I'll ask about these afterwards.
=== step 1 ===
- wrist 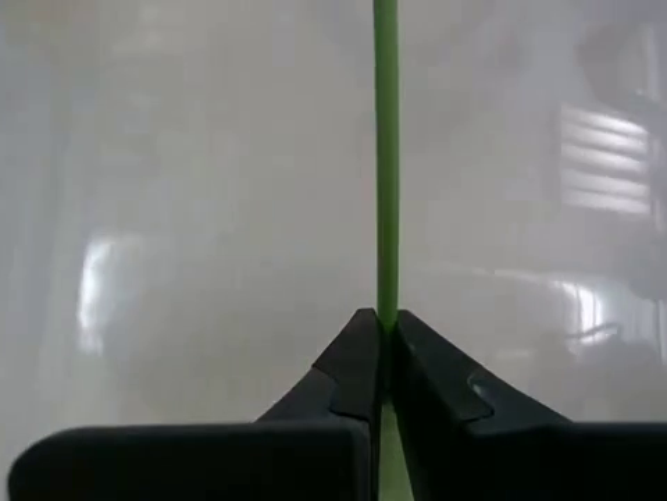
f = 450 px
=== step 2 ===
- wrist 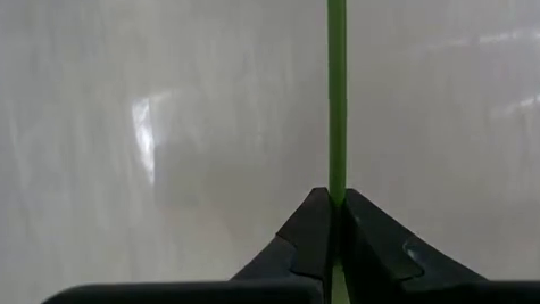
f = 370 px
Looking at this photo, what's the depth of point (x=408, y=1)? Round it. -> 0.22 m
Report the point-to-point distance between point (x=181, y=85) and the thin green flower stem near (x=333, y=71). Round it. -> 0.09 m
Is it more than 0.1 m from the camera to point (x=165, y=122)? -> yes
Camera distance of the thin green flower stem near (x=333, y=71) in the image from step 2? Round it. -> 0.22 m
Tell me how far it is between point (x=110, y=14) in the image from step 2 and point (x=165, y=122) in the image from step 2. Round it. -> 0.06 m
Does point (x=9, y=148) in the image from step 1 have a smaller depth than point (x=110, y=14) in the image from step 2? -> no
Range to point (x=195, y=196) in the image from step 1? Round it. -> 0.27 m
